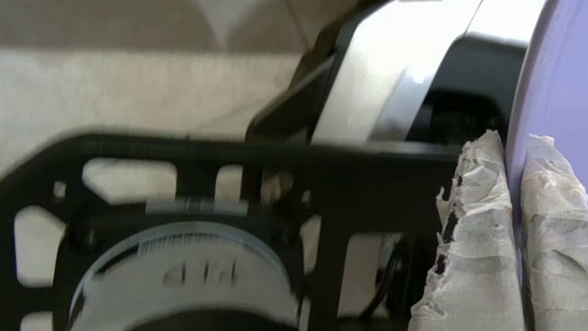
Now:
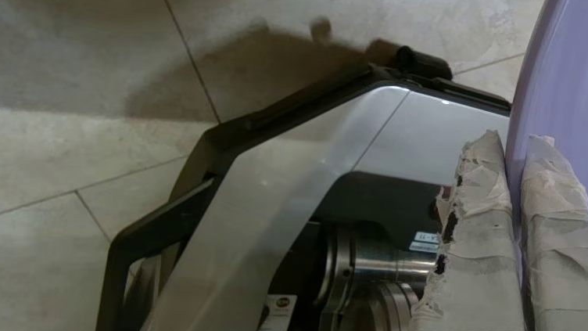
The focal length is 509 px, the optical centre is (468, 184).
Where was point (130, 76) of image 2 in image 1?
[229, 11]
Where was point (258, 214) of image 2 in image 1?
[380, 86]
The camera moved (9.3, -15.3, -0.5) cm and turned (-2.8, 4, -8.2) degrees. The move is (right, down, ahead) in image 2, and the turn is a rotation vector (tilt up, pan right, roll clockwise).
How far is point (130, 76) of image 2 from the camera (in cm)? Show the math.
Same point in image 1: (229, 11)
Lens distortion: small
Corrected for the turn = (229, 11) rotated by (2.8, -4, 8.2) degrees = (210, -61)
Shift in y = -61 − 76 = -137 px
Pixels from centre = -61 − 184 = -245 px
Depth = (focal length × move down − pixels from centre × move ahead) ÷ shift = (509 × (-15.3) − (-245) × (-0.5)) ÷ (-137) = (-7787.7 − 122.5) ÷ (-137) = -7910.2 ÷ (-137) = 57.7 cm
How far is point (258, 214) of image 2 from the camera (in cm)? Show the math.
Same point in image 1: (380, 86)
Lens distortion: small
Corrected for the turn = (380, 86) rotated by (2.8, -4, 8.2) degrees = (359, 44)
Shift in y = 44 − 214 = -170 px
Pixels from centre = 44 − 184 = -140 px
Depth = (focal length × move down − pixels from centre × move ahead) ÷ shift = (509 × (-15.3) − (-140) × (-0.5)) ÷ (-170) = (-7787.7 − 70) ÷ (-170) = -7857.7 ÷ (-170) = 46.2 cm
